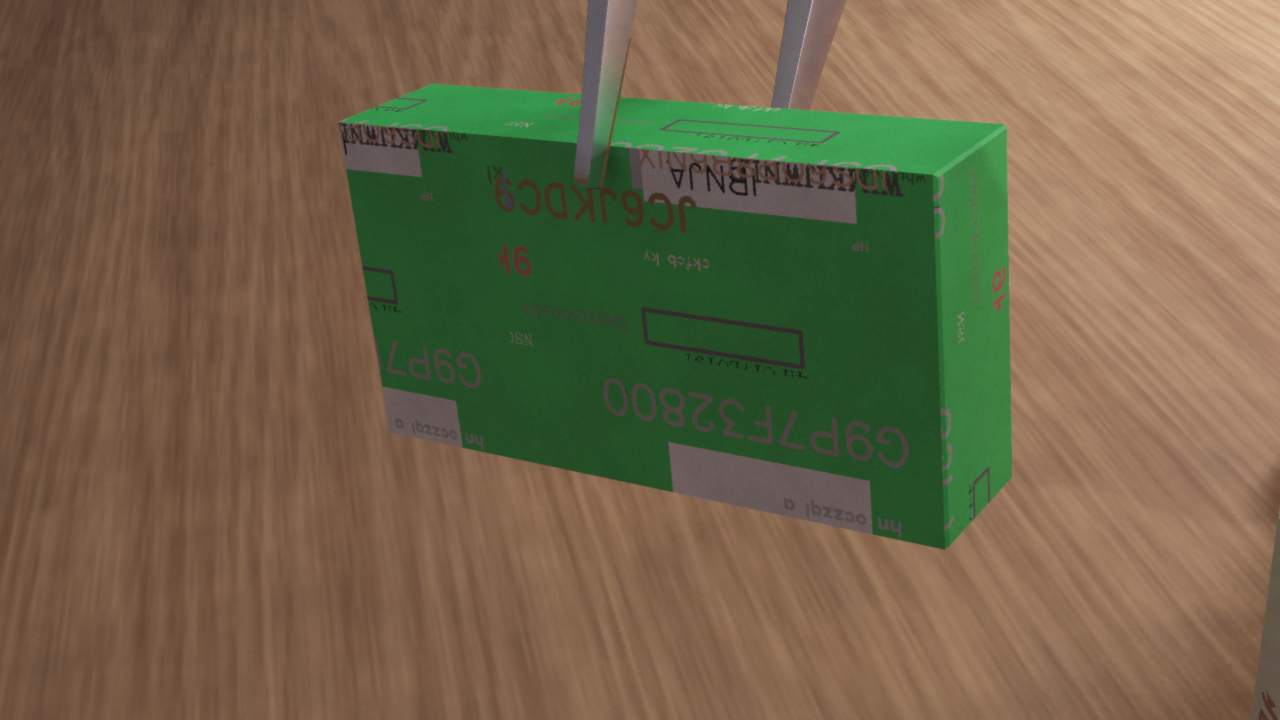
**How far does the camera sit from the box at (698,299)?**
0.418 m

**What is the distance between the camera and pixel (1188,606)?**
0.651 m

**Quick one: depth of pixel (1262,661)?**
0.450 m

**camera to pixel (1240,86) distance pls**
1.092 m

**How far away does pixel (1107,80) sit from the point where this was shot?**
1.116 m

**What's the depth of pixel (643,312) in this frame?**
0.429 m

